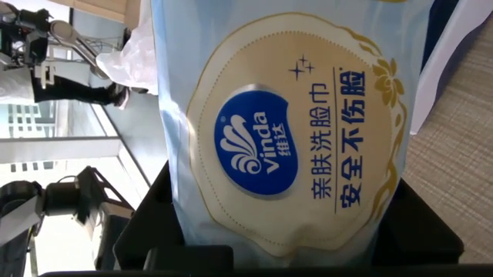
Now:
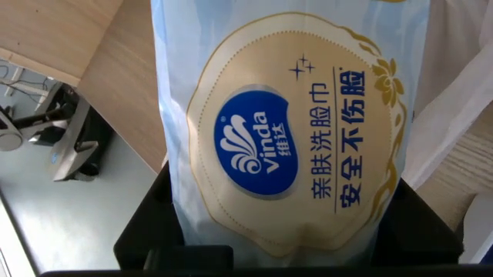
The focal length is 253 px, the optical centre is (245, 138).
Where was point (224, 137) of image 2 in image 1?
moved
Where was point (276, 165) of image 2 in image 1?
moved
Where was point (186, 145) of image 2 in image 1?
moved
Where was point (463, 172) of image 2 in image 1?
out of view
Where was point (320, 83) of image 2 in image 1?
moved
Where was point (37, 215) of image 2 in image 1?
[148, 155]
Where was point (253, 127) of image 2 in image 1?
moved
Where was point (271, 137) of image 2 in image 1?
moved
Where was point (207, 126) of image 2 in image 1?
moved
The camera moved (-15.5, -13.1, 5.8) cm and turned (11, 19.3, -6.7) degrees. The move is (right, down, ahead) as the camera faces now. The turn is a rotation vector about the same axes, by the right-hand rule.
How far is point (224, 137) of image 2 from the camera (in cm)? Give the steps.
Match in image 1: it moved, so can't triangulate
Depth ≈ 6.8 cm
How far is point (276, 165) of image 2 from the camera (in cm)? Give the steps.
Match in image 1: it moved, so can't triangulate
Depth ≈ 6.7 cm
